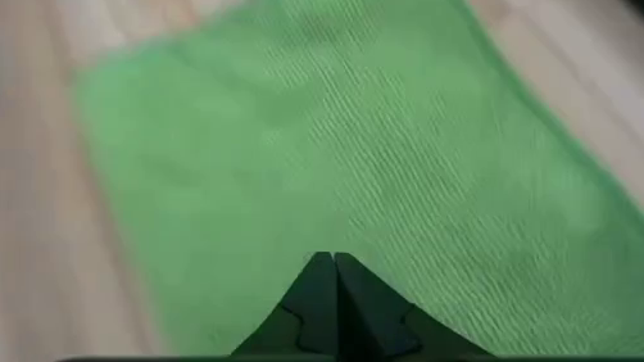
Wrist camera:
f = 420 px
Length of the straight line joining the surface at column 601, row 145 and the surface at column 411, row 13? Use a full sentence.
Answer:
The actual distance between the surface at column 601, row 145 and the surface at column 411, row 13 is close to 9.4 centimetres.
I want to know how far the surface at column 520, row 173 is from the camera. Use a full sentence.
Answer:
The depth of the surface at column 520, row 173 is 15.9 centimetres.
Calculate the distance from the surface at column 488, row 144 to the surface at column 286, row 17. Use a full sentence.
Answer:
Between the surface at column 488, row 144 and the surface at column 286, row 17, the distance is 10.4 centimetres.
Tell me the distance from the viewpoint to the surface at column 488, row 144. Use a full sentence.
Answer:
The range from the camera to the surface at column 488, row 144 is 16.4 centimetres.
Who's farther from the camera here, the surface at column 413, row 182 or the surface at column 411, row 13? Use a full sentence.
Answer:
Measured from the camera, the farther of the surface at column 413, row 182 and the surface at column 411, row 13 is the surface at column 411, row 13.
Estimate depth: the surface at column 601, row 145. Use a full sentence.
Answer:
The surface at column 601, row 145 appears at a camera distance of 16.7 centimetres.
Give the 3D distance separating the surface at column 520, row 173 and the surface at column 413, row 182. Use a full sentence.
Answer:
The Euclidean distance from the surface at column 520, row 173 to the surface at column 413, row 182 measures 4.0 centimetres.
